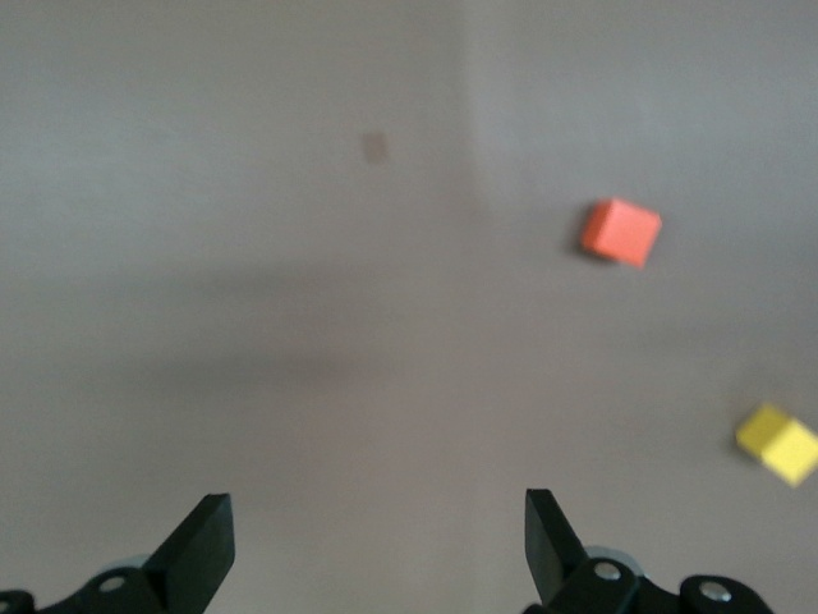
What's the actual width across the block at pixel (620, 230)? roughly 66 millimeters
